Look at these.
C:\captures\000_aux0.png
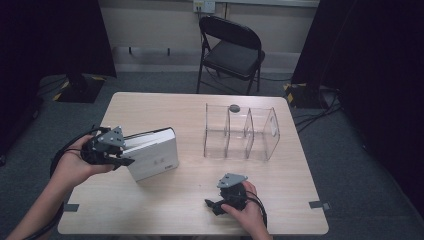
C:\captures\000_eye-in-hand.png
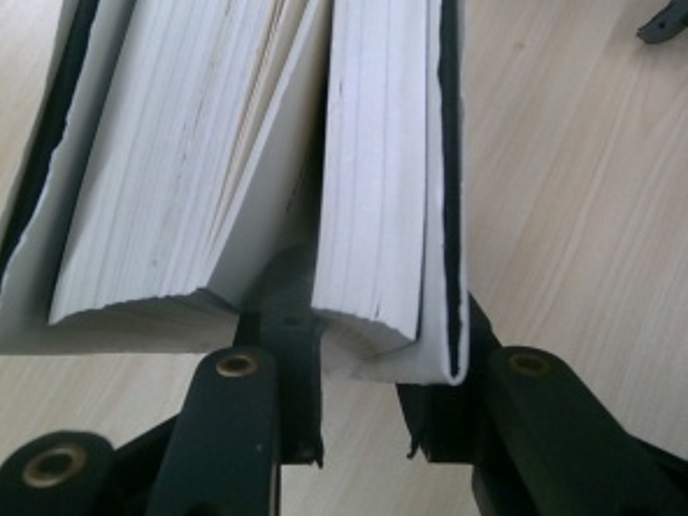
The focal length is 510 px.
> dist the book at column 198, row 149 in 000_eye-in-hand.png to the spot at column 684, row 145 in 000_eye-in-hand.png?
Approximately 28.2 centimetres
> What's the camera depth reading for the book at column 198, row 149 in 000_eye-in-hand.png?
Approximately 8.3 centimetres
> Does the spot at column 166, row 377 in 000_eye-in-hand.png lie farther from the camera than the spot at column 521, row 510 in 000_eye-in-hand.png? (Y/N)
Y
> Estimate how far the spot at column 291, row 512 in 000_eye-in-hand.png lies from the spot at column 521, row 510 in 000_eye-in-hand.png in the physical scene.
Approximately 20.2 centimetres
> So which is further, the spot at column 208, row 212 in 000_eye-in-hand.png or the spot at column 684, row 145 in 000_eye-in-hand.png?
The spot at column 684, row 145 in 000_eye-in-hand.png
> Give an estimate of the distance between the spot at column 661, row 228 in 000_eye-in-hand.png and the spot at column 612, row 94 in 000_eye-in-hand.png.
Approximately 7.9 centimetres
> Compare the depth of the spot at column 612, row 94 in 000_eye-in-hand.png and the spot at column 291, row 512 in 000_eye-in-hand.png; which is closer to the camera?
The spot at column 291, row 512 in 000_eye-in-hand.png
